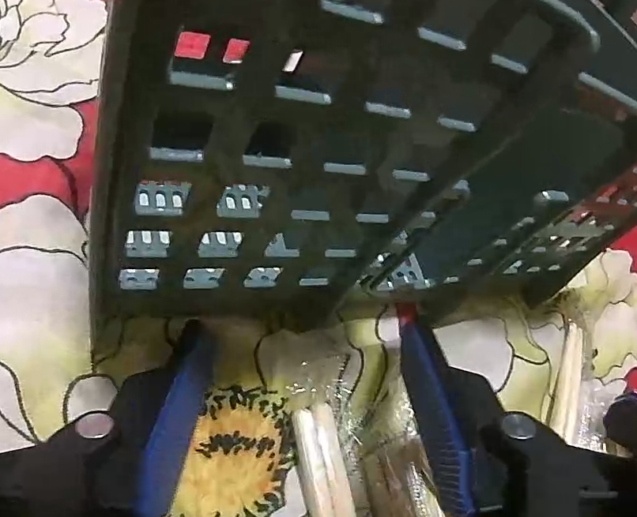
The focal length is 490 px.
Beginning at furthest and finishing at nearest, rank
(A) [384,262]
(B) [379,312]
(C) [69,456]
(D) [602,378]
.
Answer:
(D) [602,378] > (B) [379,312] > (A) [384,262] > (C) [69,456]

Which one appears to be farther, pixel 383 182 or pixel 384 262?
pixel 384 262

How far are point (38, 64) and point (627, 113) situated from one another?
0.555 ft

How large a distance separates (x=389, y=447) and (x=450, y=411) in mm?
44

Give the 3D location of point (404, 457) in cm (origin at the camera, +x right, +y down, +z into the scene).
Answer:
(2.4, 5.5, 12.4)

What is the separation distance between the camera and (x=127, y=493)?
64mm

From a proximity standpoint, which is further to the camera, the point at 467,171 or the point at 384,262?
the point at 384,262

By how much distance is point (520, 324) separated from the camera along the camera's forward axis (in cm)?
16.2

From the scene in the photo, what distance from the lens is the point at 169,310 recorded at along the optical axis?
11.4 centimetres

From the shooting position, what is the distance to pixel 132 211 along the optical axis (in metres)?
0.075

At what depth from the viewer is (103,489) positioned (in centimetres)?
6.4

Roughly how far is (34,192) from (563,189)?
0.458 ft

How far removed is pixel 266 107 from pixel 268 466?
0.084 metres

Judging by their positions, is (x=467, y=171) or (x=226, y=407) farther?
(x=226, y=407)

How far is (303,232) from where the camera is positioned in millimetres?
97

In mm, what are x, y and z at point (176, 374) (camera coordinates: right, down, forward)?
(-28, 24, 94)

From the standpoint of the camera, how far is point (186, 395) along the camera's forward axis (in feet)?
0.308

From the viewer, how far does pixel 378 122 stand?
0.071 metres

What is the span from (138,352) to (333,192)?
63mm

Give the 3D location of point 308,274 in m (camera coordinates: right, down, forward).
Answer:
(-0.002, 0.004, 0.115)

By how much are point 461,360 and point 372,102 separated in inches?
3.88

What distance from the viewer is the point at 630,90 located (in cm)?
9.5

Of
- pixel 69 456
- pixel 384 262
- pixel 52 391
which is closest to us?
pixel 69 456
